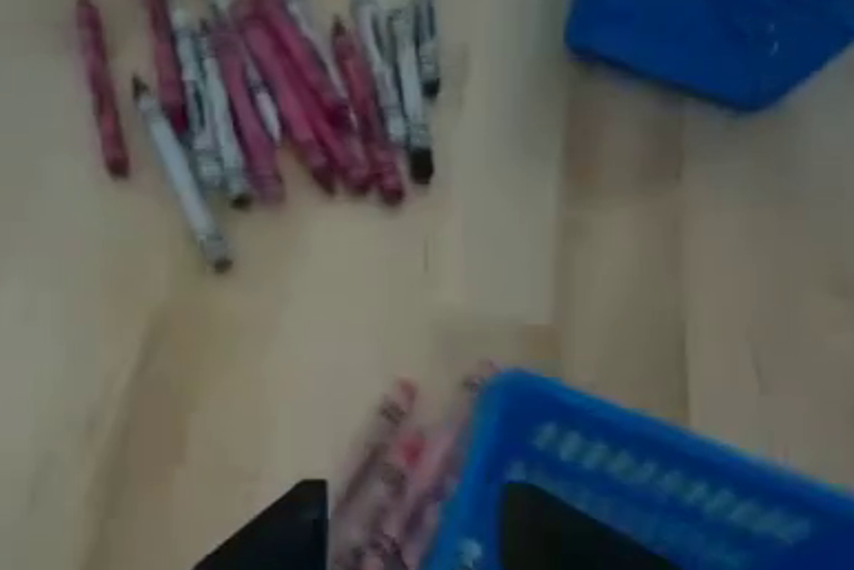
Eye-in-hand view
Is the list [the grey crayon at (163, 138), the silver-grey crayon at (384, 96)] already sorted by image x from smallest to largest, with x growing rightward?

yes

Suppose someone nudged the grey crayon at (163, 138) farther from the gripper. In the camera's view, would it shift left or right?

left

Sorting the image centre and the blue basket at (730, 43) by x ascending, which comes first, the object or the centre?

the centre

